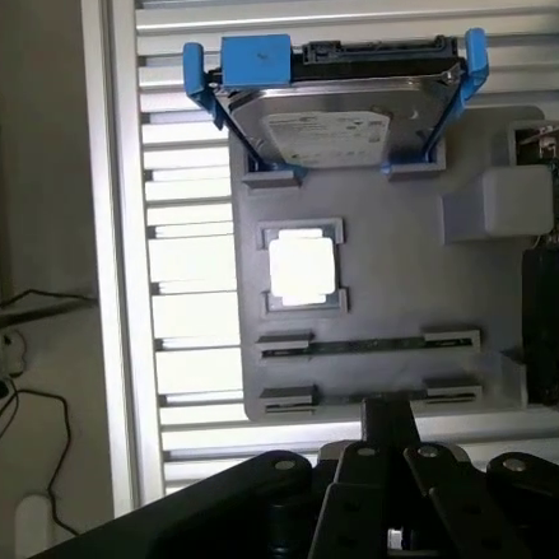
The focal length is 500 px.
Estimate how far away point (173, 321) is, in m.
0.355
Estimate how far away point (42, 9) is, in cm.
120.4
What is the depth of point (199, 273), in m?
0.354
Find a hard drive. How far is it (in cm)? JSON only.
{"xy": [327, 105], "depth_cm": 21.2}
